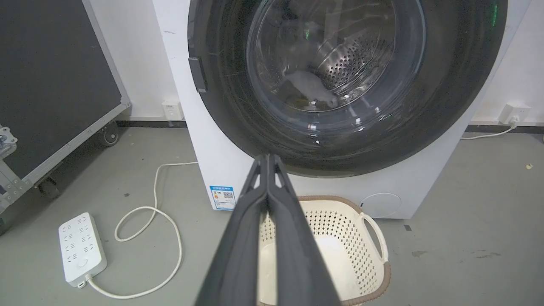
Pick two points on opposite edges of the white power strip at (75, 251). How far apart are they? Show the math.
True size ~ 11.3 cm
Edge pixels: (62, 256), (101, 244)
Size in the image = sqrt((101 - 62)**2 + (256 - 244)**2) = 41 px
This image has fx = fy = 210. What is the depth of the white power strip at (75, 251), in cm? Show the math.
Depth = focal length * true size / size in the image = 210 * 11.3 / 41 = 57.9 cm
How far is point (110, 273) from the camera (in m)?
0.553
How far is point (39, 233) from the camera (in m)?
0.659
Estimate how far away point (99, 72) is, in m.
0.904
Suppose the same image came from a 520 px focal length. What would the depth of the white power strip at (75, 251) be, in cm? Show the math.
Depth = focal length * true size / size in the image = 520 * 11.3 / 41 = 143.3 cm
